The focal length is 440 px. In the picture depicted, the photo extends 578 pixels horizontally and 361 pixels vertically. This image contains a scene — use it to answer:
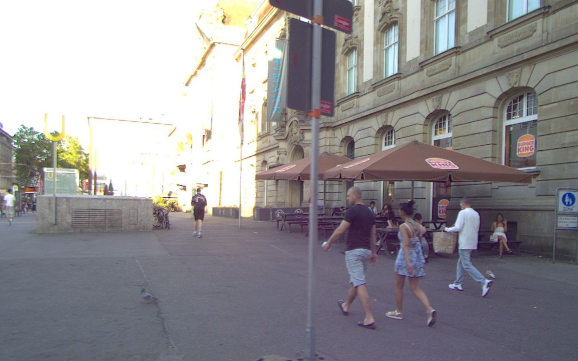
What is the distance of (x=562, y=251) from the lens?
42.1 ft

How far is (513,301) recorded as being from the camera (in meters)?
7.17

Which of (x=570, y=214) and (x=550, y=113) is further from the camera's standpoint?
(x=550, y=113)

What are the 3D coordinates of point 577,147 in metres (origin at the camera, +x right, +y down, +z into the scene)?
(8.45, -0.92, 13.00)

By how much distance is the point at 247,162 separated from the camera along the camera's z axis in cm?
4332

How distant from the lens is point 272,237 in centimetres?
1539

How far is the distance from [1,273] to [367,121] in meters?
18.9

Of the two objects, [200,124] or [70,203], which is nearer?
[70,203]

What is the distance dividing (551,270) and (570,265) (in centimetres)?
132

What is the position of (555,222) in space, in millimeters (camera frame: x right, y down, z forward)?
(7574, 1148, 12421)

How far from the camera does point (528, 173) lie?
14423 mm

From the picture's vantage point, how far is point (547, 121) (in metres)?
13.9

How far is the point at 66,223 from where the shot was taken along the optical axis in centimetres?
1744

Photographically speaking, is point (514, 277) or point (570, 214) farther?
point (570, 214)

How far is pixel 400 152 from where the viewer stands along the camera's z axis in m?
13.2

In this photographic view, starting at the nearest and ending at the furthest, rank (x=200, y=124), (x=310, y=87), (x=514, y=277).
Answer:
(x=310, y=87) → (x=514, y=277) → (x=200, y=124)

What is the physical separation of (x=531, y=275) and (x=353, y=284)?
6.17 m

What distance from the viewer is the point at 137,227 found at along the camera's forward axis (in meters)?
18.0

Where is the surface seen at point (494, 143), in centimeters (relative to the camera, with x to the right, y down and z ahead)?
(747, -128, 1613)

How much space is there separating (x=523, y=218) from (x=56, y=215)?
55.8 ft

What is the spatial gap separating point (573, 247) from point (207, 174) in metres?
39.8

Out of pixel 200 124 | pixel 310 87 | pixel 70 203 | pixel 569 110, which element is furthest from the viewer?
pixel 200 124

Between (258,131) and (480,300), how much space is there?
34.0 m
